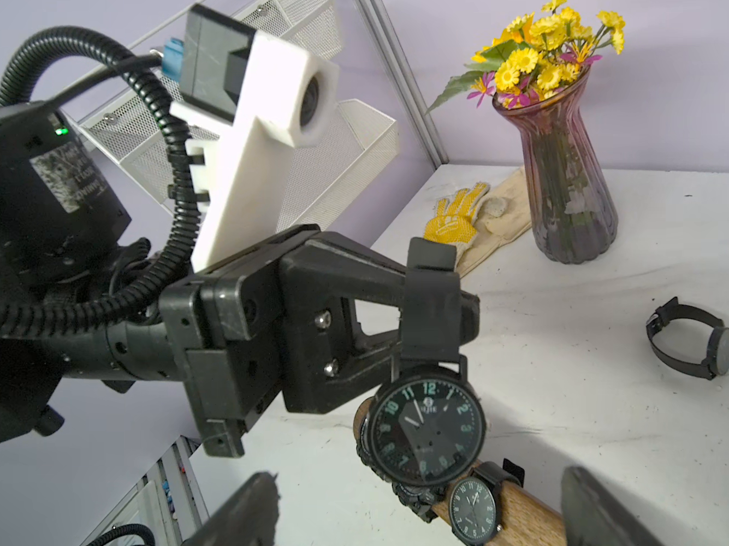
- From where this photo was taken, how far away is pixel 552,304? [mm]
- The camera is 429 mm from pixel 552,304.
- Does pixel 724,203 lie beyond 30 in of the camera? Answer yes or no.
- no
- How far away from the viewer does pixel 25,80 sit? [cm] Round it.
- I'd say 15 cm.
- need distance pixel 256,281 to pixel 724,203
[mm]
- Around 527 mm, point to point.
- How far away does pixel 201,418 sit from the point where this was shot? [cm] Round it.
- Depth: 14 cm.
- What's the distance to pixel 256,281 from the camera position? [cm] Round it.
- 13 cm.
